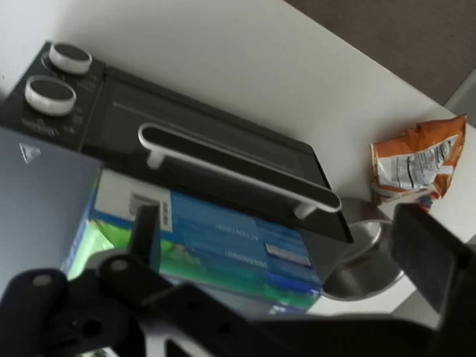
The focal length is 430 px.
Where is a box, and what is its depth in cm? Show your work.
Location: (231, 252)
Edge pixels: (82, 222), (317, 298)
Size in pixels = sqrt((317 - 82)^2 + (298 - 222)^2) = 247 px
Actual size: about 19.4 cm
Depth = focal length * actual size / size in pixels = 430 * 19.4 / 247 = 33.8 cm
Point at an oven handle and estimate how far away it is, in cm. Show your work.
Location: (165, 143)
Edge pixels: (139, 141), (338, 211)
Size in pixels = sqrt((338 - 139)^2 + (211 - 141)^2) = 211 px
Actual size: about 19.2 cm
Depth = focal length * actual size / size in pixels = 430 * 19.2 / 211 = 39.1 cm
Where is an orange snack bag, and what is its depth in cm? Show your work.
Location: (415, 159)
Edge pixels: (372, 163), (460, 155)
Size in pixels = sqrt((460 - 372)^2 + (163 - 155)^2) = 88 px
Actual size: about 11.3 cm
Depth = focal length * actual size / size in pixels = 430 * 11.3 / 88 = 55.2 cm
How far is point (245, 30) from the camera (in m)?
0.510
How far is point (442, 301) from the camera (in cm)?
13.0
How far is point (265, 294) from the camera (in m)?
0.339
